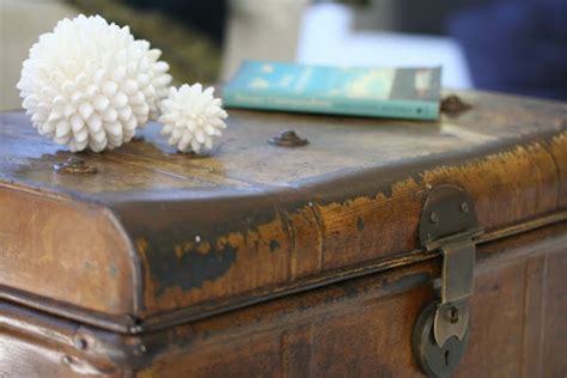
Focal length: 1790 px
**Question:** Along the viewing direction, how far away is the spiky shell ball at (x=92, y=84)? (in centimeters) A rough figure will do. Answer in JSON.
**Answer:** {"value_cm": 133}

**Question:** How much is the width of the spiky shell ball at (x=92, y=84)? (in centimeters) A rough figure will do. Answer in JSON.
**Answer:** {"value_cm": 12}

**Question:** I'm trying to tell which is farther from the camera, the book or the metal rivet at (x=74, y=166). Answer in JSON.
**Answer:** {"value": "book"}

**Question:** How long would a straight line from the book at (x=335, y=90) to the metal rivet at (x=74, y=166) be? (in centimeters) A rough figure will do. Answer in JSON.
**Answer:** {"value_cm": 45}

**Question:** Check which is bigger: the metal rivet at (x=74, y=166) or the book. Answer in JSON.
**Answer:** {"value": "book"}

